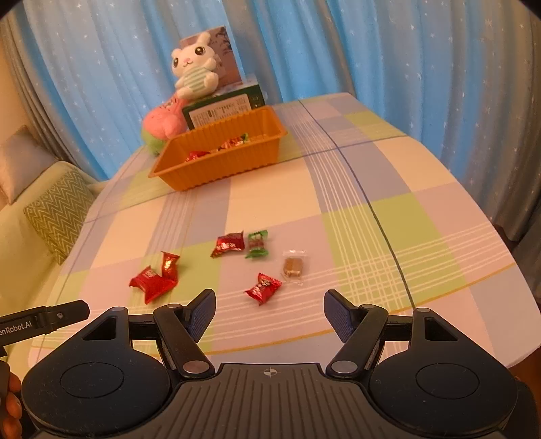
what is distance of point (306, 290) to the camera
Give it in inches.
It's about 11in away.
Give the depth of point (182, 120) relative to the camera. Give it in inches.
Looks like 25in.
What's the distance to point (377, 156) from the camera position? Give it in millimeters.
Around 421mm.
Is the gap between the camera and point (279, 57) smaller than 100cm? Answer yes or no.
yes
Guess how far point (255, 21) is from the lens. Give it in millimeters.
Looks like 586mm.
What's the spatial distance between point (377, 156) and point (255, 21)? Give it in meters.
Approximately 0.60m.
